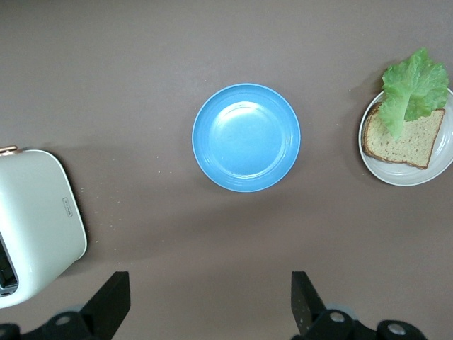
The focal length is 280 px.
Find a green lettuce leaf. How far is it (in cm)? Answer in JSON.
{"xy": [415, 83], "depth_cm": 47.5}
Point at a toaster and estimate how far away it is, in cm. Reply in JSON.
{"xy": [43, 236], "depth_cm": 42.8}
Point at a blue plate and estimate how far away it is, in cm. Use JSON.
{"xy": [245, 134], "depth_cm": 51.7}
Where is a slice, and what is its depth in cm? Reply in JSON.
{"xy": [413, 149], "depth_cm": 51.0}
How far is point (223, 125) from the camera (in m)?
0.512
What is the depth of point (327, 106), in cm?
51.5
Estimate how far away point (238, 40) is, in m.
0.492
